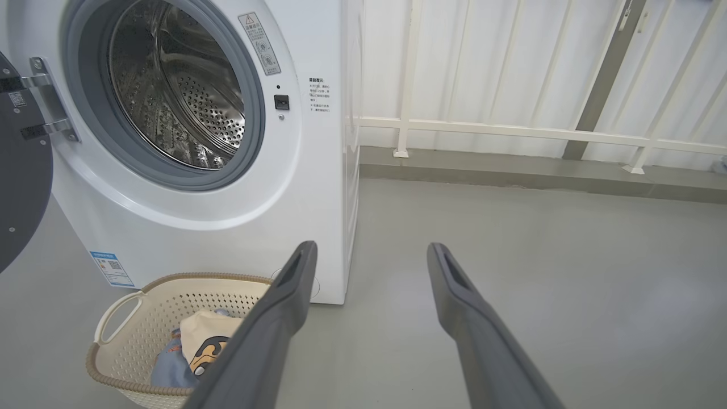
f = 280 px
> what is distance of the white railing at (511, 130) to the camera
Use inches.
45.8 inches
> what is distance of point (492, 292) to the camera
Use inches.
27.1 inches
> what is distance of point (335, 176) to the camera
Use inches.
17.9 inches
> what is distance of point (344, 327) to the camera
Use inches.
23.6 inches
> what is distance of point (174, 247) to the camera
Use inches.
22.1 inches
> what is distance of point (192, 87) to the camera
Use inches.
26.7 inches
